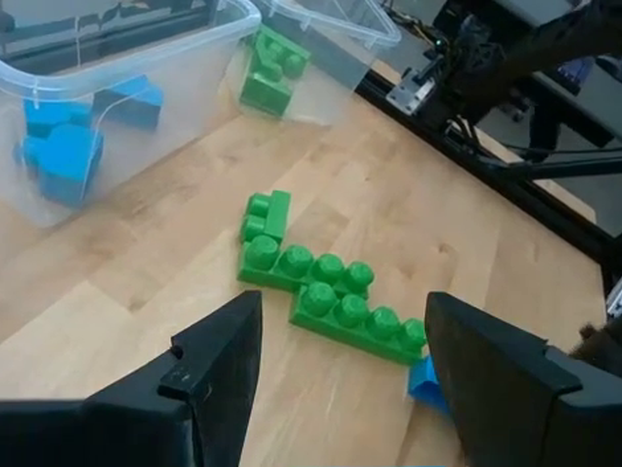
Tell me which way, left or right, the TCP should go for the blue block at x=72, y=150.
Left, as far as I can tell.
